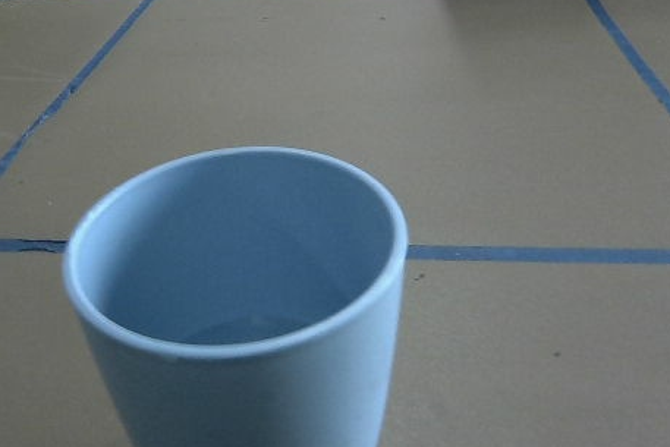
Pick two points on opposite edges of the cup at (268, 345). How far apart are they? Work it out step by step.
Real size ≈ 6.9 cm
Endpoints: (90, 343), (393, 348)
Size in the image = √((393 − 90)² + (348 − 343)²) = 303 px
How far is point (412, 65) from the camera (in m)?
0.490
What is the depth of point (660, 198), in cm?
33.5
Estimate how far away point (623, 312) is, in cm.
27.2
